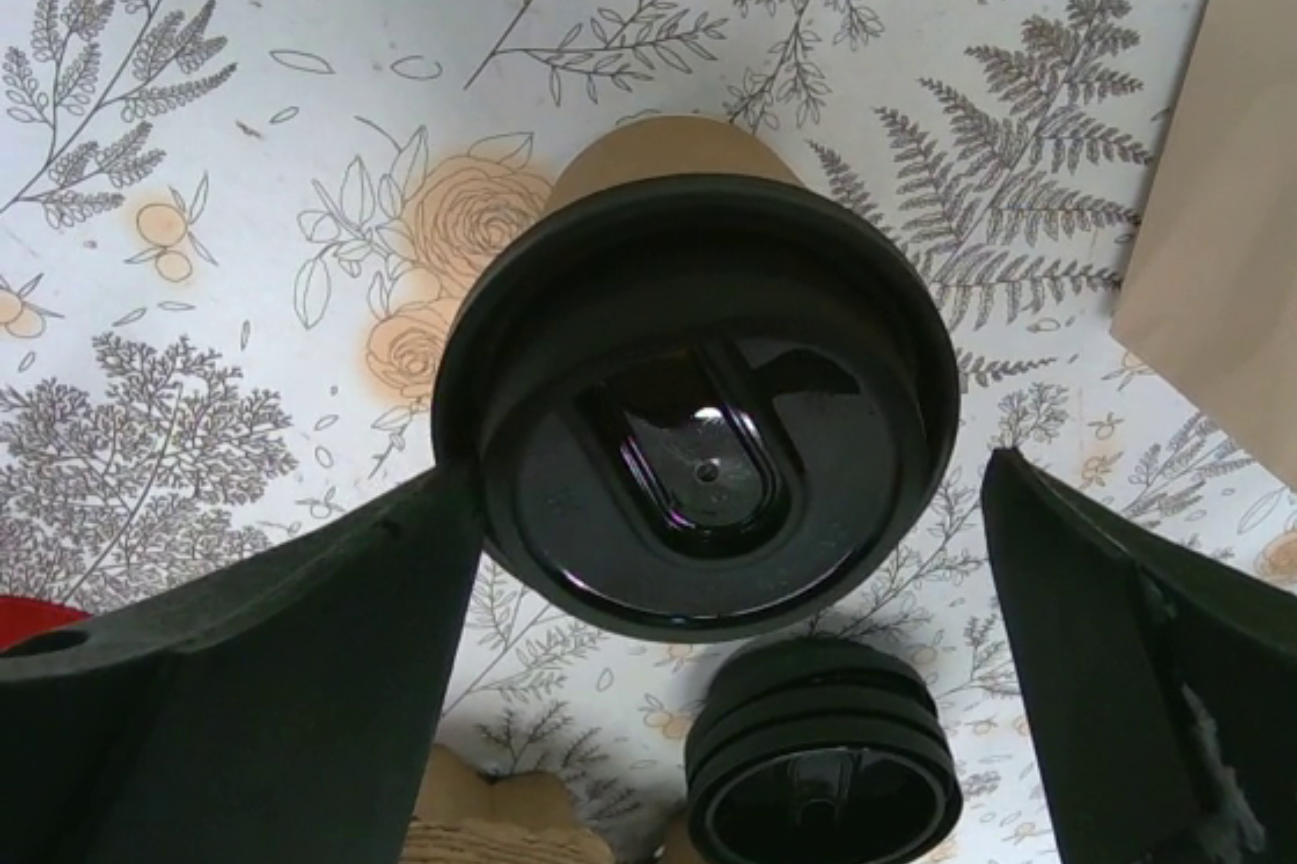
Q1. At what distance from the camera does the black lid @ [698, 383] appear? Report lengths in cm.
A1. Maybe 13.2 cm.

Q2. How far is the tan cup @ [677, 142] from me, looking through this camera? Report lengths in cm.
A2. It's 20.1 cm away.

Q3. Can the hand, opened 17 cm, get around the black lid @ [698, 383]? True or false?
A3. true

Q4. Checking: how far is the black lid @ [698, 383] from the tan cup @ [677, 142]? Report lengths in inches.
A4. Around 3.4 in, point to point.

